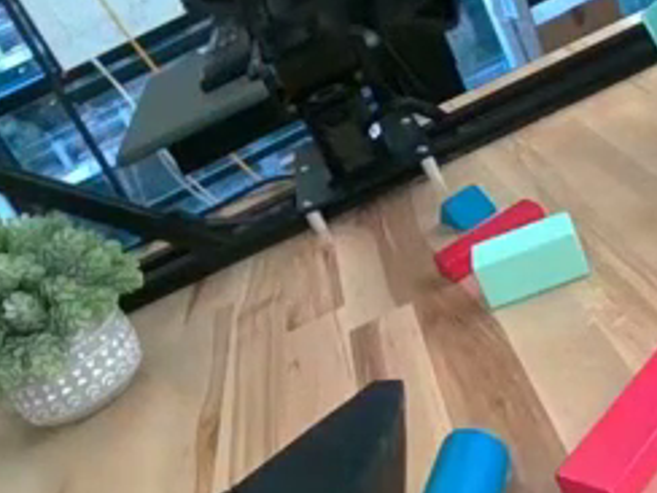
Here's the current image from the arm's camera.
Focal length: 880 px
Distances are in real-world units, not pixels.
[request] If I drew a straight line from the spot at (170, 41) to the spot at (149, 216), how long would it be?
[reply] about 289 centimetres
[request] the spot at (25, 63) or the spot at (464, 300) nearer to camera
[reply] the spot at (464, 300)
[request] Less than 40 centimetres between the lens and the spot at (321, 365)?
[reply] no
[request] How far off is the spot at (612, 63) from the spot at (25, 63)?
[reply] about 334 centimetres
[request] I need to know: is the spot at (612, 63) over 100 centimetres from the camera?
[reply] no
[request] Checking: how far is the spot at (319, 109) from my camera right now?
[reply] about 75 centimetres
[request] For the spot at (170, 41) and the spot at (149, 216), which is farther from the camera?
[reply] the spot at (170, 41)
